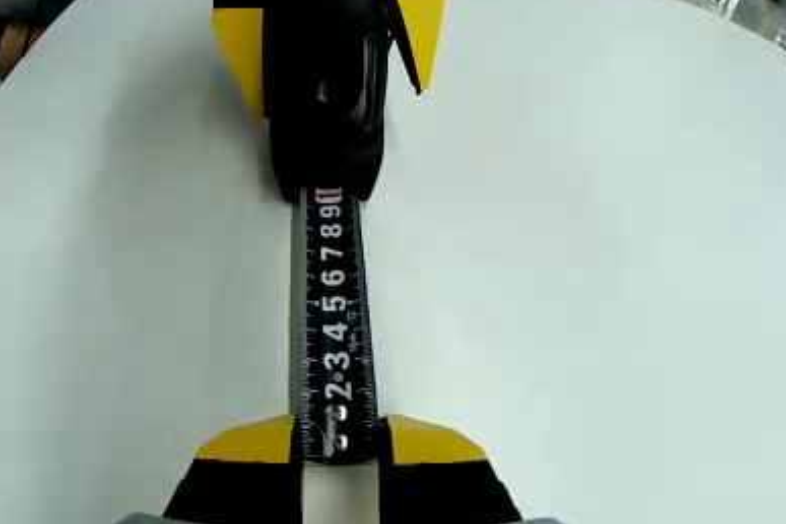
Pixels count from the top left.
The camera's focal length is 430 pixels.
What does the tape measure at x=336, y=407 measure across?
I'd say 2 cm.
So how far away from us is the tape measure at x=336, y=407 in this picture?
It's roughly 12 cm from the lens.
